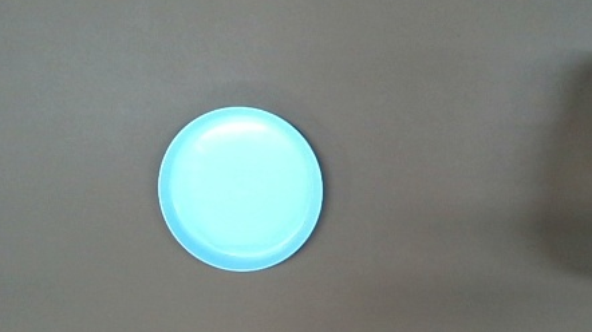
Give your best guess for how wide the blue plate at (239, 180) is.
(A) 18.6 cm
(B) 28.3 cm
-> A
Need depth of the blue plate at (239, 180) from the camera.
(A) 207.6 cm
(B) 387.5 cm
(C) 59.6 cm
(D) 111.2 cm
-> C
